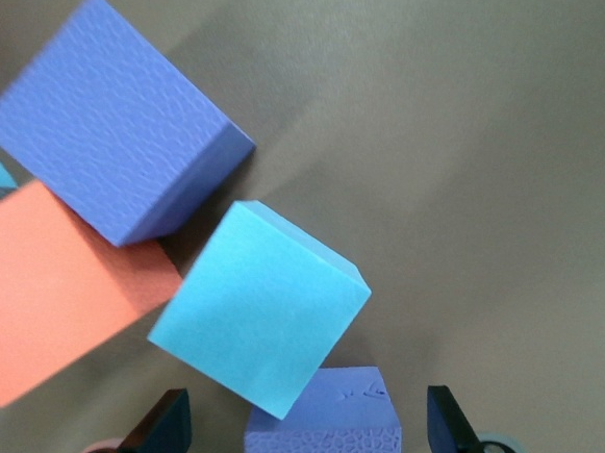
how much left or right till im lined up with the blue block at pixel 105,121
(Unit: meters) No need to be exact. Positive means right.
-0.07
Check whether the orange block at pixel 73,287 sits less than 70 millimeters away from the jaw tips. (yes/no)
no
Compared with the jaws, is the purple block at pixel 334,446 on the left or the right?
right
